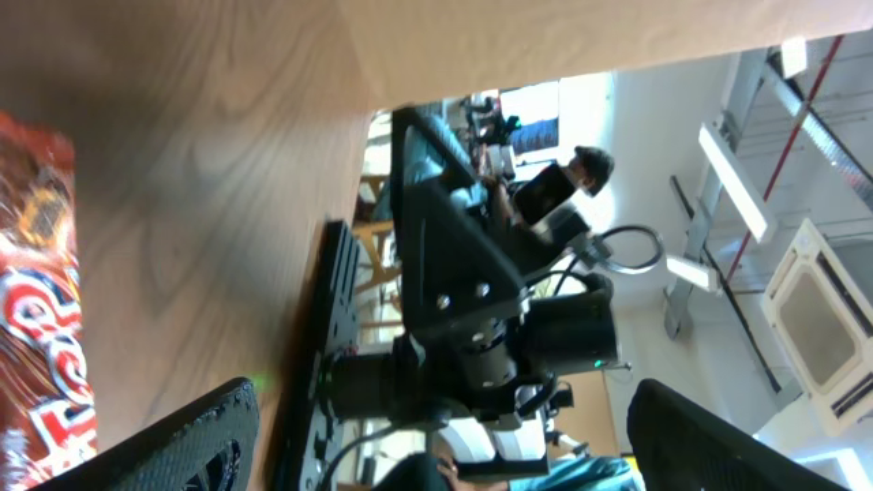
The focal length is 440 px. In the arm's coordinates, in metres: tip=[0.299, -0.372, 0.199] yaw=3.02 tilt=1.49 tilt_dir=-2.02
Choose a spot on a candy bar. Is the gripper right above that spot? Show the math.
Candy bar: pixel (40, 300)
Spot straight below the gripper: left of the image
Error right in the image ≈ 0.014 m
Error up in the image ≈ 0.071 m
Image right, in the arm's axes = (cos(yaw), sin(yaw)) = (cos(3.02), sin(3.02)) = (-0.993, 0.121)
Image up, in the arm's axes = (-sin(yaw), cos(yaw)) = (-0.121, -0.993)
Move = error right × image right + error up × image up = 0.014 × (-0.993, 0.121) + 0.071 × (-0.121, -0.993) = (-0.022, -0.069) m
Goal = tip + move = (0.299, -0.372) + (-0.022, -0.069) = (0.277, -0.441) m
Length of the move = √((-0.022)² + (-0.069)²) = 0.072 m
Lined up (within 0.02 m)? 0.072 ≥ 0.02, so no
